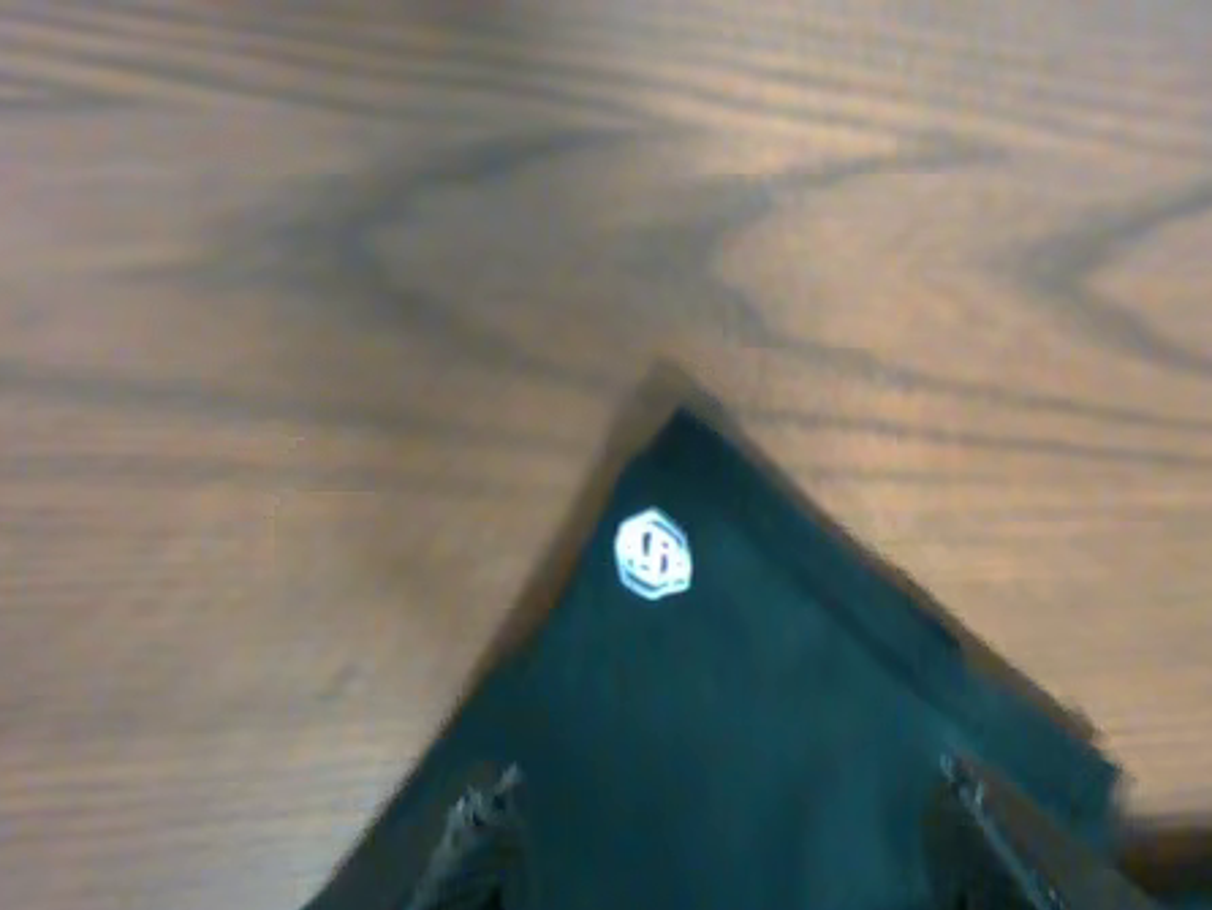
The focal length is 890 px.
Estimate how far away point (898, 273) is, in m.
0.242
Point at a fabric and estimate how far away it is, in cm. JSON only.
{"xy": [718, 718], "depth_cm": 20.3}
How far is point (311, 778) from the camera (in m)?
0.190
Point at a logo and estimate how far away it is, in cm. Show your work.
Position in the image: (653, 558)
Endpoints: (641, 511), (662, 595)
Span in pixels = sqrt((662 - 641)**2 + (595 - 511)**2) = 87 px
Physical span ~ 2.0 cm
Distance from the camera = focal length * physical span / span in pixels = 890 * 2.0 / 87 = 20.5 cm
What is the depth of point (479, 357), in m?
0.211
